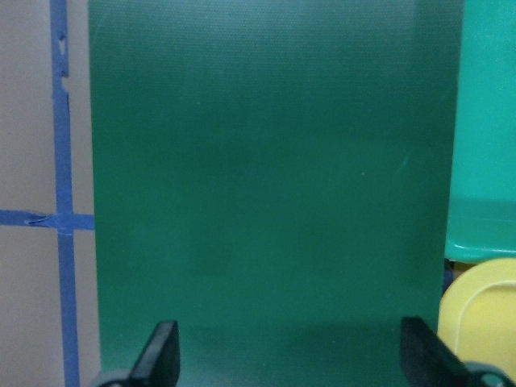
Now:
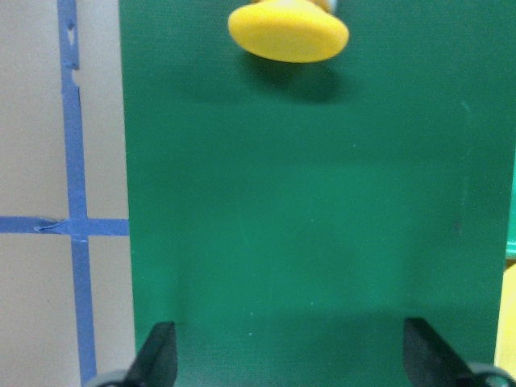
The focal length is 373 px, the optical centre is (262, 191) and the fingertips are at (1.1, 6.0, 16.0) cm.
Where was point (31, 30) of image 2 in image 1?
[26, 39]
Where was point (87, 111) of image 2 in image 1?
[75, 115]
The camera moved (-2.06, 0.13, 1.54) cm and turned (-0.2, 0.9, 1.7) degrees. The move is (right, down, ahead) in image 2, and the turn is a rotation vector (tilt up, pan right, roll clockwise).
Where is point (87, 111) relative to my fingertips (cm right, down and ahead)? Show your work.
In image 1: (75, 115)
Lens distortion: small
With the camera's turn undone = (75, 115) rotated by (0.2, -0.9, -1.7) degrees = (65, 119)
Parallax in x = 65 − 87 = -22 px
Pixels from centre = 65 − 262 = -197 px
Depth = (focal length × move right − pixels from centre × move ahead) / parallax = (373 × (-2.06) − (-197) × 1.54) / (-22) = (-768.38 − (-303.38)) / (-22) = -465 / (-22) = 21.1 cm
Right of the camera = (x − centre x) × depth / focal length = (87 − 262) × 21.1 / 373 = -9.9 cm
Down from the camera = (y − centre y) × depth / focal length = (111 − 191) × 21.1 / 373 = -4.5 cm
From the fingertips = (right, down, depth) − fingertips = (-9.9, -4.5, 21.1) − (1.1, 6.0, 16.0) = (-11.0, -10.5, 5.1) cm
Between the fingers? no
